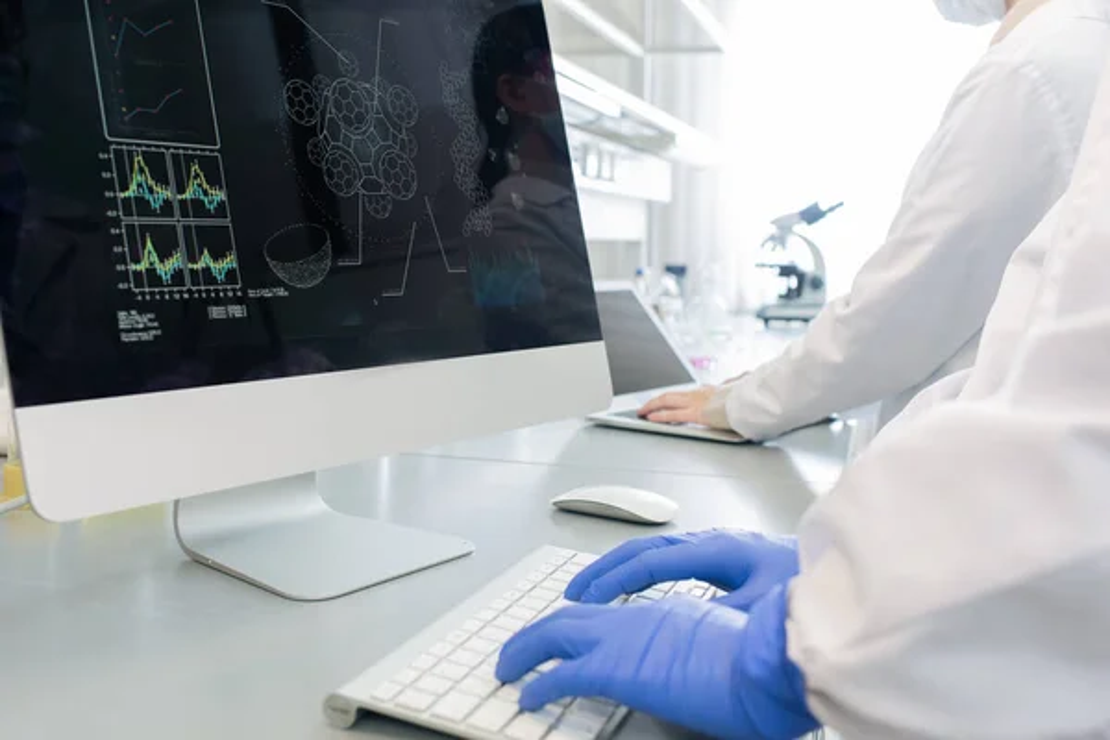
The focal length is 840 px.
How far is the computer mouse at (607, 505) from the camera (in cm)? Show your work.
Opposite edges: (555, 497), (675, 517)
Physical size ≈ 12.4 cm
Size in pixels = √((675 - 555)² + (517 - 497)²) = 122 px
Distance = focal length · physical size / size in pixels = 840 · 12.4 / 122 = 85.4 cm
